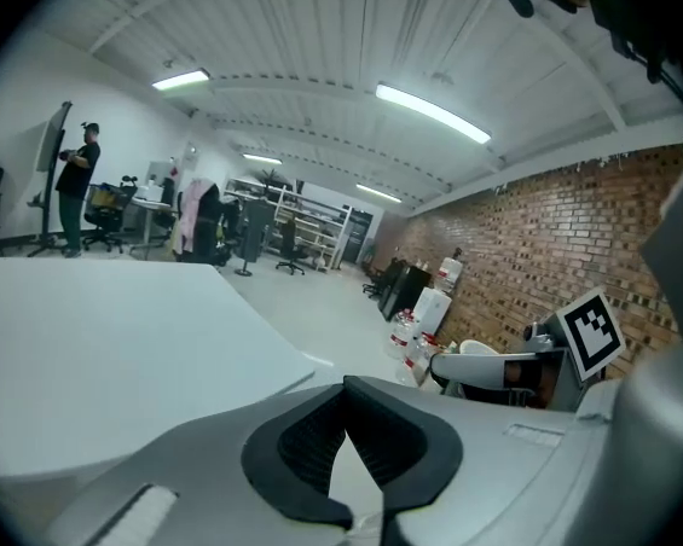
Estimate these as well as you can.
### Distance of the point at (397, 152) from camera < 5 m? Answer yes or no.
Yes

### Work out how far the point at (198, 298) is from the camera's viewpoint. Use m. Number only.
0.39

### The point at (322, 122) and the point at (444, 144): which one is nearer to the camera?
point at (444, 144)

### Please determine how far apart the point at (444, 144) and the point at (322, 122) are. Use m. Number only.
1.95

